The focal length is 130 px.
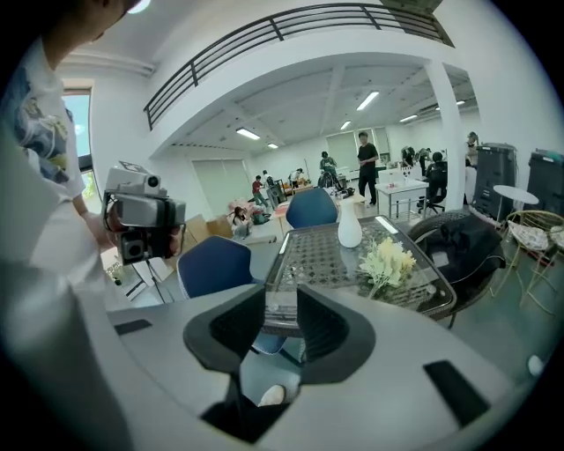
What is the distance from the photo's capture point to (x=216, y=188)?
13.680 feet

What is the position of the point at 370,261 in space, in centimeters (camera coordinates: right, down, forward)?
(26.3, 11.3, 33.9)

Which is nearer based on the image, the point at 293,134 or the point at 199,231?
the point at 199,231

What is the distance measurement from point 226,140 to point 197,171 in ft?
4.678

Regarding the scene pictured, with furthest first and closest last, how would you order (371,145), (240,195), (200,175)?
(240,195) → (200,175) → (371,145)

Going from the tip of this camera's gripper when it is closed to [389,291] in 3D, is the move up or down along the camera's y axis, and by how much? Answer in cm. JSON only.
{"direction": "down", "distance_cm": 14.3}

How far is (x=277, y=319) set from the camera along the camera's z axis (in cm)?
34.0

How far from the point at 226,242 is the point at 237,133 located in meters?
4.083

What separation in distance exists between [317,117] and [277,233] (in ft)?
13.433

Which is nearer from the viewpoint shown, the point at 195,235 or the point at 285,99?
the point at 285,99

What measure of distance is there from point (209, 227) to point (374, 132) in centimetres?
803.9

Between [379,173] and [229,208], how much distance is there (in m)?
5.529

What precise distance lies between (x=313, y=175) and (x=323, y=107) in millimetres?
3016

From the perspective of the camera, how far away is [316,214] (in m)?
1.103

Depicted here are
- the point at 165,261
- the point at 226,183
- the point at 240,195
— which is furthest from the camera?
the point at 240,195

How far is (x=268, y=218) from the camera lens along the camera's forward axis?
14.251ft

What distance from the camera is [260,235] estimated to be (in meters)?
3.395

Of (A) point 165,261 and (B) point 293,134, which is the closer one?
(A) point 165,261

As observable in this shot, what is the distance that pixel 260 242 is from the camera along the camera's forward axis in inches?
102.73

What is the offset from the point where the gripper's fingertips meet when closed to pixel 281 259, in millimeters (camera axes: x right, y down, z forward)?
(11, 123, 517)

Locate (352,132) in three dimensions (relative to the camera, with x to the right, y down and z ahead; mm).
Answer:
(3401, -4257, 5106)

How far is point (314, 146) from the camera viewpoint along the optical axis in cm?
539.7

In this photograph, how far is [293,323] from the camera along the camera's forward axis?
1.025ft

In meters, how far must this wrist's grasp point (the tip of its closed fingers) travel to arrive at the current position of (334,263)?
0.461

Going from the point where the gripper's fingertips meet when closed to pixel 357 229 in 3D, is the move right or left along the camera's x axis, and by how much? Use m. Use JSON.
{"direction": "right", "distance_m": 0.325}

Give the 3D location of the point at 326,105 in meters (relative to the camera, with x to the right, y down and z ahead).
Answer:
(1.215, -3.126, 2.744)

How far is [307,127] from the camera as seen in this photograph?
4.496 m
